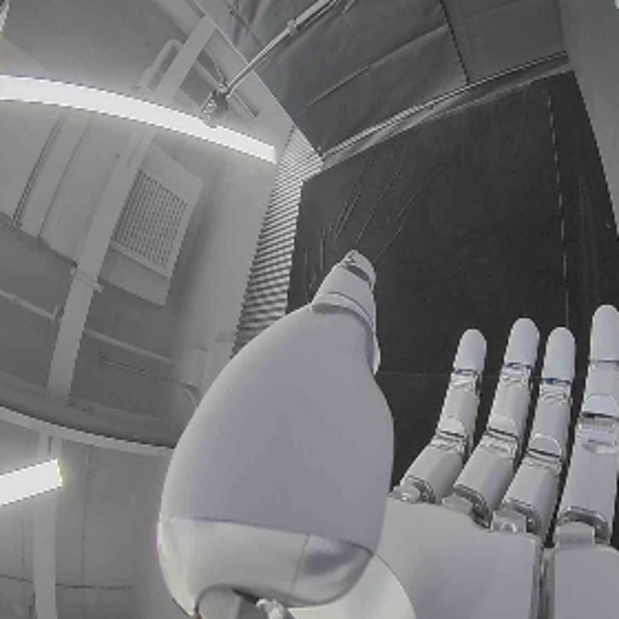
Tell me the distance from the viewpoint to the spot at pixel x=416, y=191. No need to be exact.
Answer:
943 millimeters
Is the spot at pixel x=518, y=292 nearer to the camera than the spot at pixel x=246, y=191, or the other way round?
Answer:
the spot at pixel x=518, y=292
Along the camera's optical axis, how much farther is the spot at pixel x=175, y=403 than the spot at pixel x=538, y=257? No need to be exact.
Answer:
1233 millimeters
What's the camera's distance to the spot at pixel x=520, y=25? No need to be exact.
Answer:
691 millimeters
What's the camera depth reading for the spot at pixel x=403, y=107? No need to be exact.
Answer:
1158 millimeters
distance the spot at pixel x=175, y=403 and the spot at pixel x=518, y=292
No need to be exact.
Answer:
1915 millimeters
